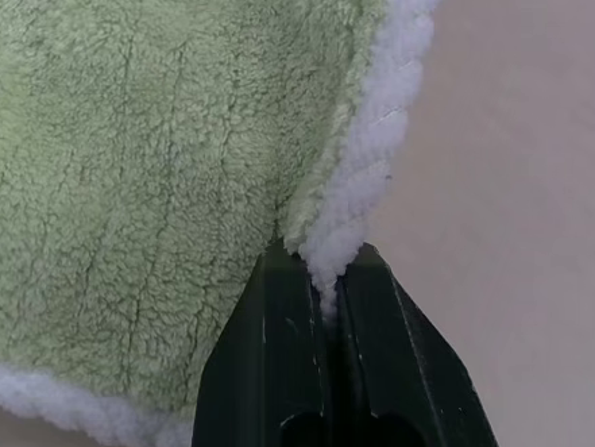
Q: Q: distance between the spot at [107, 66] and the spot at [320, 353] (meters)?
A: 0.075 m.
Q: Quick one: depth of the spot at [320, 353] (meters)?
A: 0.065 m.
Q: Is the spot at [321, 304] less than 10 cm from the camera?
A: Yes.
